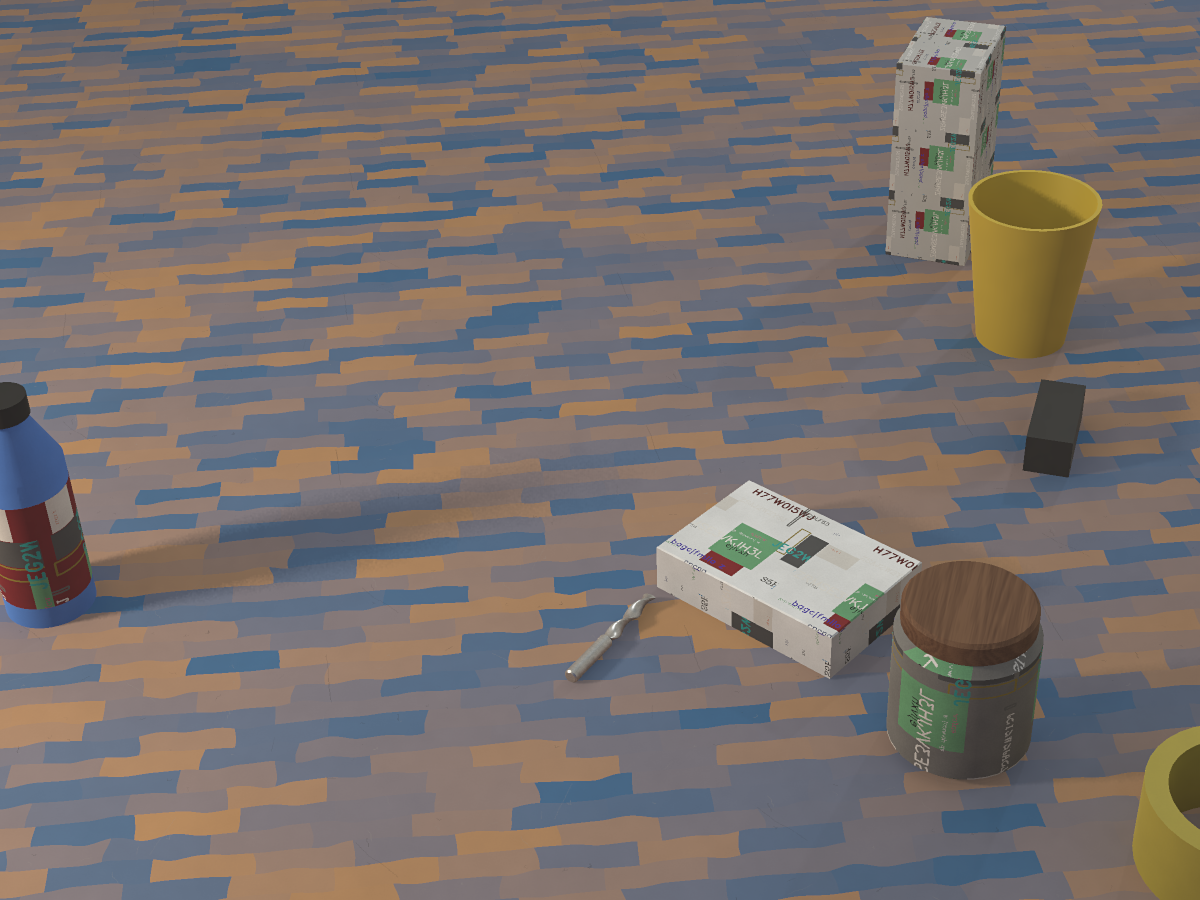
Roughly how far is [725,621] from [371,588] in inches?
8.67

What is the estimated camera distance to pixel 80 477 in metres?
1.28

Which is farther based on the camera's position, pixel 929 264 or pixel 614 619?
pixel 929 264

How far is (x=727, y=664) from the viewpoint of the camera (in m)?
1.11

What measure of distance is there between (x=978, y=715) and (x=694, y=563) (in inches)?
8.39

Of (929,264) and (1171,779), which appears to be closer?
(1171,779)

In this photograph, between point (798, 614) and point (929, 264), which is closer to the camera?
point (798, 614)

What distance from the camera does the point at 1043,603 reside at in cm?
114.2

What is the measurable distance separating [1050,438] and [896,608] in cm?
19.0

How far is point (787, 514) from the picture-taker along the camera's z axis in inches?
46.06

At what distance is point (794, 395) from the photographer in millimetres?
1336

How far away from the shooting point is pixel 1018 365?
135.8cm

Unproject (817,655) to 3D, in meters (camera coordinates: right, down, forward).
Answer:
(0.125, 0.118, 1.090)

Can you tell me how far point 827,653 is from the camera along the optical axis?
1084mm

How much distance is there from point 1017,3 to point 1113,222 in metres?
0.46

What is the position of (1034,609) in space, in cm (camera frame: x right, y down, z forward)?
(22.6, 8.3, 98.9)

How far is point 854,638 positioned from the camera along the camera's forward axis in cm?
109.7
